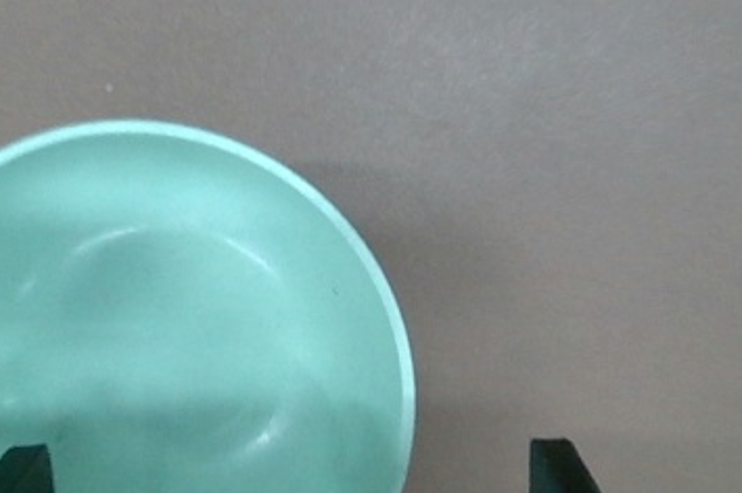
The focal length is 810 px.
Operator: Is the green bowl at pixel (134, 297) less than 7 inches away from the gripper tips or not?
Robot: yes
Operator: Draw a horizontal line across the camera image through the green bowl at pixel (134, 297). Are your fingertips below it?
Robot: yes
